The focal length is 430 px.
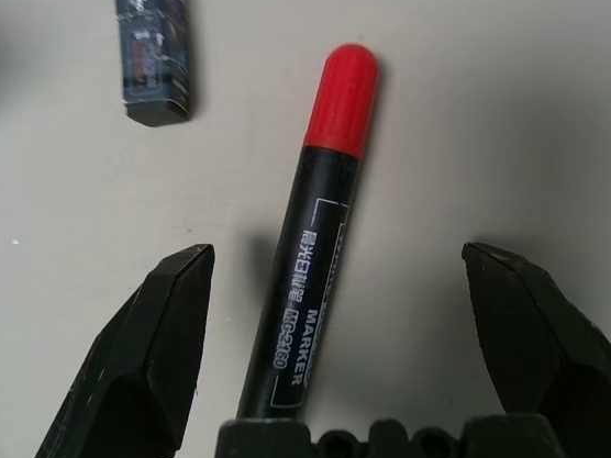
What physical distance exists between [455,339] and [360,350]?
1.10 inches

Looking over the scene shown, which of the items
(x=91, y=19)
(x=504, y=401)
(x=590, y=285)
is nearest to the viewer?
(x=504, y=401)

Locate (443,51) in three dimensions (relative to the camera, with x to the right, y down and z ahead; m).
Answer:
(0.040, -0.052, 0.127)

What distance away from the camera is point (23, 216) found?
146 mm

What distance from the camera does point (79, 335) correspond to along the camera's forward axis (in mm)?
143

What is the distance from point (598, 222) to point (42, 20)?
0.19m

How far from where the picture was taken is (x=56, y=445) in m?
0.06

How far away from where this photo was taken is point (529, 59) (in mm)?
123

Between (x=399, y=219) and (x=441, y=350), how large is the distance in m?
0.04

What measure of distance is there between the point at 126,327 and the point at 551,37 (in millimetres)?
133

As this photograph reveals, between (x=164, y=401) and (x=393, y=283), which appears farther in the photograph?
(x=393, y=283)

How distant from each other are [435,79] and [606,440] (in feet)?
0.32

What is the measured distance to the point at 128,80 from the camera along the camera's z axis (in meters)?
0.13

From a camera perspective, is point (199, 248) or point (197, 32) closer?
point (199, 248)

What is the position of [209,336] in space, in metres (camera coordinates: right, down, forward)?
(-0.031, 0.034, 0.137)

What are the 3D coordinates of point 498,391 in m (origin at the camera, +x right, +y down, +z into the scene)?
(0.044, 0.037, 0.099)

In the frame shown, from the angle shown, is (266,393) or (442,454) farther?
(266,393)

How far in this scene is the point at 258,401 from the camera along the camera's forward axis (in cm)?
12.2

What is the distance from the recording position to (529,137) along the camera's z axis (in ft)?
0.40

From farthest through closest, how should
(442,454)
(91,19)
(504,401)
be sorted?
(91,19)
(504,401)
(442,454)

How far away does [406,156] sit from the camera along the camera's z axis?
12.8 centimetres

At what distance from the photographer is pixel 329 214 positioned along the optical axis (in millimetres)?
122

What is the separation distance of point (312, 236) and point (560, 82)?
0.271 feet
